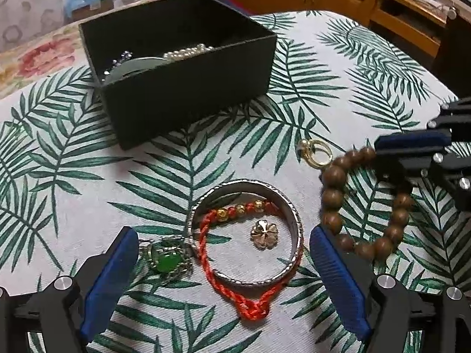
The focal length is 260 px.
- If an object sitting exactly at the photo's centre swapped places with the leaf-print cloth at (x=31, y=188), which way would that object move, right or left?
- left
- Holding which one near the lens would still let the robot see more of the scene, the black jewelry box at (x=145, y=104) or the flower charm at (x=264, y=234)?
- the flower charm
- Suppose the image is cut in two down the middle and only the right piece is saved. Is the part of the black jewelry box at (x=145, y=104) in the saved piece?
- no
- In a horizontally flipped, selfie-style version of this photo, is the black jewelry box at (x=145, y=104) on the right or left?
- right
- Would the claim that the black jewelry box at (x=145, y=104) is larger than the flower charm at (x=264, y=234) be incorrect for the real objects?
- no
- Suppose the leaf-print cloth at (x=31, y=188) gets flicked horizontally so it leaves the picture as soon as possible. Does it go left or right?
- left
